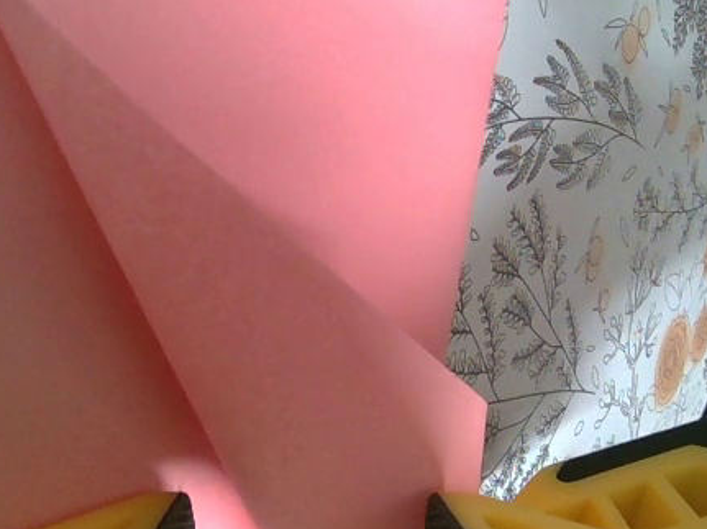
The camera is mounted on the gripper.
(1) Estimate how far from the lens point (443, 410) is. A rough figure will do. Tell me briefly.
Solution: The camera is 4 in from point (443, 410).
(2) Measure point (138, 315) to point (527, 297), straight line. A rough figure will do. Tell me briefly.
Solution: approx 4 in
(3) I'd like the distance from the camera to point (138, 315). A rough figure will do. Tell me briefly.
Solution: Somewhere near 3 in.
